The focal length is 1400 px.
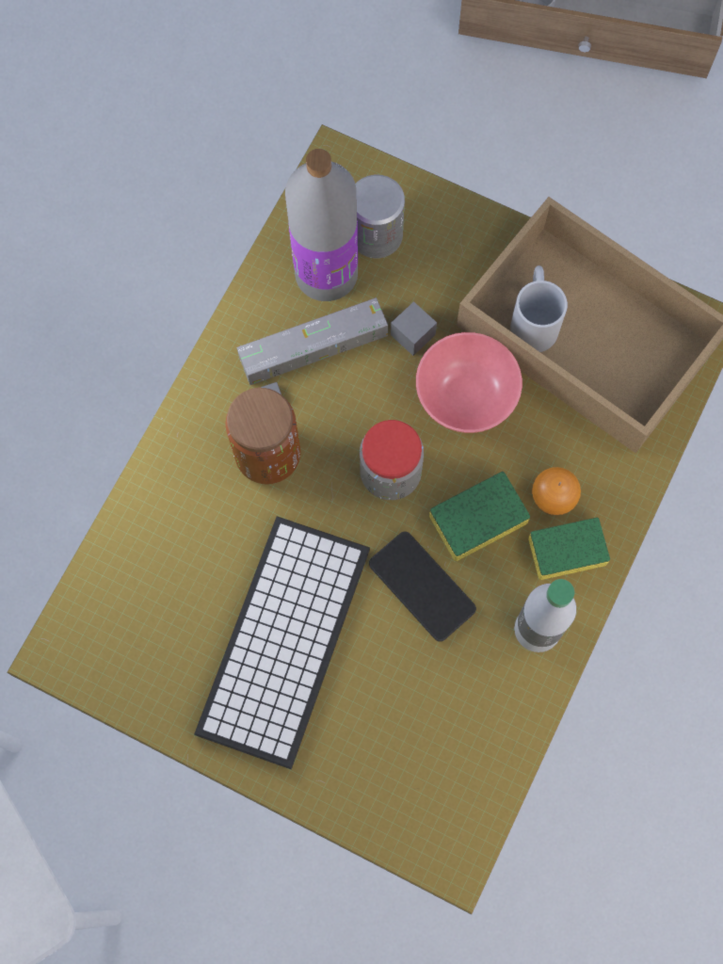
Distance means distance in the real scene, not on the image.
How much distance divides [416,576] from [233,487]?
0.271 metres

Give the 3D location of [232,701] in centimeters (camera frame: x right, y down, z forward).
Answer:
(-16.2, 27.7, 176.2)

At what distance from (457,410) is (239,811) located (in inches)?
44.32

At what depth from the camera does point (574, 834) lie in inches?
104.38

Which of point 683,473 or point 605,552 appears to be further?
point 683,473

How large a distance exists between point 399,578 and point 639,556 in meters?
1.112

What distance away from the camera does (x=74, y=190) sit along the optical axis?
3.042m

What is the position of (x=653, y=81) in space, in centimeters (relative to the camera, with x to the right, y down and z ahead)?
(65.1, -89.1, 311.0)

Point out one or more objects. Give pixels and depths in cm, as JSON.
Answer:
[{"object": "keyboard", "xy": [282, 642], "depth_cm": 178.6}]

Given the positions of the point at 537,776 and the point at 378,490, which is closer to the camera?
the point at 378,490

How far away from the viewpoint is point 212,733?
1754 millimetres

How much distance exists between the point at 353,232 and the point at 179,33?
5.185ft

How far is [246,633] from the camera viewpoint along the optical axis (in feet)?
5.873

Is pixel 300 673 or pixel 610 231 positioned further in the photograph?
pixel 610 231

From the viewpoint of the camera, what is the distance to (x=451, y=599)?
180.7 cm

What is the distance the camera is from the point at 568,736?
106.43 inches

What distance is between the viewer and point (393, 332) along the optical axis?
6.248ft

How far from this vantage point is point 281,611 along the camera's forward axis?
1795mm
